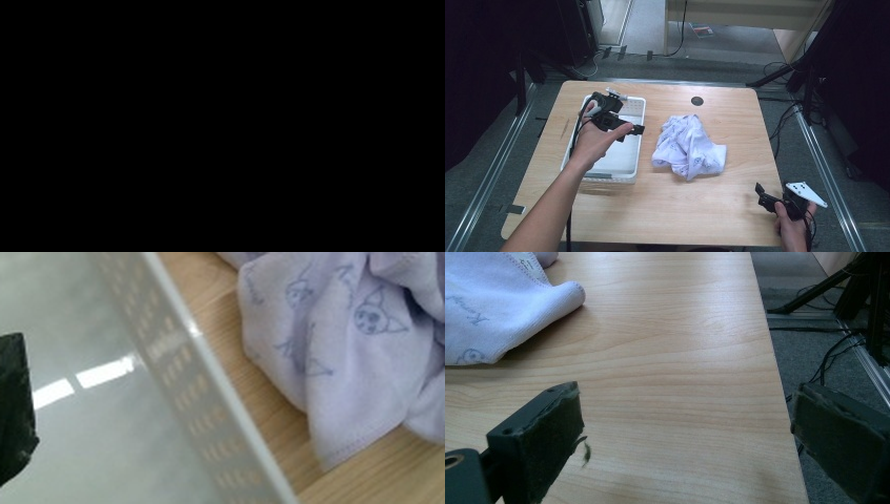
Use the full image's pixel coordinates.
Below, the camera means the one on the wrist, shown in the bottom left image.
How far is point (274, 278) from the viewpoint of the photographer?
8.78 inches

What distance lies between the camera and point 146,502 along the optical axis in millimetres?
233

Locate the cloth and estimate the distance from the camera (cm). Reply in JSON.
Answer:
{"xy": [353, 290], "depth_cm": 22.0}

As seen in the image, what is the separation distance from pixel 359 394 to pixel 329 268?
0.066 meters

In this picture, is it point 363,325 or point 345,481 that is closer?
point 363,325

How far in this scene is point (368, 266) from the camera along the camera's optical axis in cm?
23.5

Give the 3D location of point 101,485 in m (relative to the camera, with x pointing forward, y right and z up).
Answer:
(0.229, -0.065, -0.057)

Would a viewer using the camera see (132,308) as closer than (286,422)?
Yes

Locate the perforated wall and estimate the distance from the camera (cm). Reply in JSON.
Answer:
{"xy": [175, 349], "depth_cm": 19.6}

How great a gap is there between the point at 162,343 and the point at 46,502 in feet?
0.335

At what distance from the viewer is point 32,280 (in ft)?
0.795

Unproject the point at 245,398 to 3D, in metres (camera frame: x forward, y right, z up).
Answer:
(0.262, 0.013, -0.012)

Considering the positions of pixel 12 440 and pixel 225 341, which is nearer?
pixel 12 440

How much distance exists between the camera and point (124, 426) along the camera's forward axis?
0.783 ft

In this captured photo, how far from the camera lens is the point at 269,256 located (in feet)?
0.760

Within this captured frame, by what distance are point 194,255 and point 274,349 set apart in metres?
0.094

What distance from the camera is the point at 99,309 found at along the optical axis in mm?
249

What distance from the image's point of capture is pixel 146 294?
0.641 ft

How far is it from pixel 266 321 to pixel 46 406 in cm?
12.8
